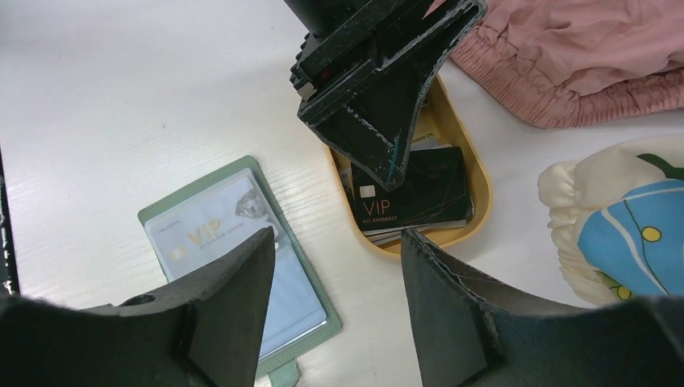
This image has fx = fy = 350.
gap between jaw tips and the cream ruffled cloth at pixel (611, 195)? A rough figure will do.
Approximately 10 cm

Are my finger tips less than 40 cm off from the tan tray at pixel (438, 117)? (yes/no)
Yes

